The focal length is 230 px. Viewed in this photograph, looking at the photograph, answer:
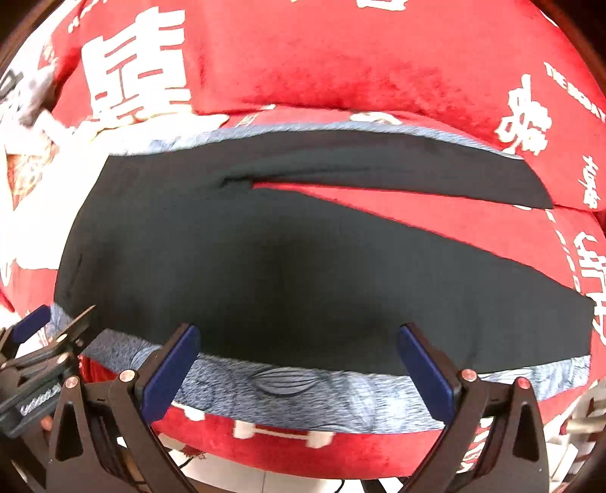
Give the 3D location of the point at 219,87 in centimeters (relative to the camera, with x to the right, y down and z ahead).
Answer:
(-13.0, -27.9, 29.9)

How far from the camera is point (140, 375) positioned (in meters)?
0.06

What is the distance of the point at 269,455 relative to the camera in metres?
0.14

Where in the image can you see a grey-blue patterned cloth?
[287, 394]

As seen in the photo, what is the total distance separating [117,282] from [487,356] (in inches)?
14.68

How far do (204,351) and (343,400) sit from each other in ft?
0.38

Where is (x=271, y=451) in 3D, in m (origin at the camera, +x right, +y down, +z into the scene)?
(-0.021, 0.157, 0.139)

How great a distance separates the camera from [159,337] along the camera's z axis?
169 millimetres

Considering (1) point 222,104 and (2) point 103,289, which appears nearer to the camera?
(2) point 103,289

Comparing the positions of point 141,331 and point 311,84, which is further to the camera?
point 311,84

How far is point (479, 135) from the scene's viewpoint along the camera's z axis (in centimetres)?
28.0

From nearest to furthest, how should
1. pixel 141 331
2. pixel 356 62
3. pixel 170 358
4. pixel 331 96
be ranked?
1. pixel 170 358
2. pixel 141 331
3. pixel 356 62
4. pixel 331 96

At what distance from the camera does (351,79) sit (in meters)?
0.27

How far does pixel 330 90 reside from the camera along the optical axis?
288 mm

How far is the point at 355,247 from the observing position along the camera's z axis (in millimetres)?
196

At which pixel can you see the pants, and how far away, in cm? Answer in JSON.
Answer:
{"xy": [264, 265], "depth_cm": 18.9}

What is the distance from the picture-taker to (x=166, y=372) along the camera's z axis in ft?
0.24

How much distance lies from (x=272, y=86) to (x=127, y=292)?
343 mm

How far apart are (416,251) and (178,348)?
196 millimetres
